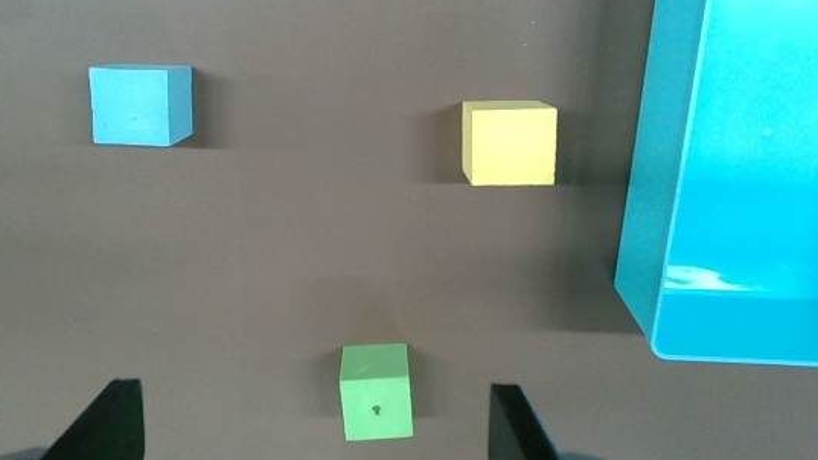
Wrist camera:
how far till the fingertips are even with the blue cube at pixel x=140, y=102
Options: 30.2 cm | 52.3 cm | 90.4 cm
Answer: 30.2 cm
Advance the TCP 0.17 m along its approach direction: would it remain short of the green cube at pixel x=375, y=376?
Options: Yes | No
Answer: Yes
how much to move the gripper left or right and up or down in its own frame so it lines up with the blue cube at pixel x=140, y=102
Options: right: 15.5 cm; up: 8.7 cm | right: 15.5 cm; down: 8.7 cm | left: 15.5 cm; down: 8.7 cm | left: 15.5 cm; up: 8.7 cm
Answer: left: 15.5 cm; up: 8.7 cm
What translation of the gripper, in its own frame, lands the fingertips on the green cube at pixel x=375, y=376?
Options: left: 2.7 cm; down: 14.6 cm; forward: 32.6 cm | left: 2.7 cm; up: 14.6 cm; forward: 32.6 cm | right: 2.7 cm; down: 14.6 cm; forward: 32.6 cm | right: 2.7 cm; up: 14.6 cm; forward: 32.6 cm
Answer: right: 2.7 cm; down: 14.6 cm; forward: 32.6 cm
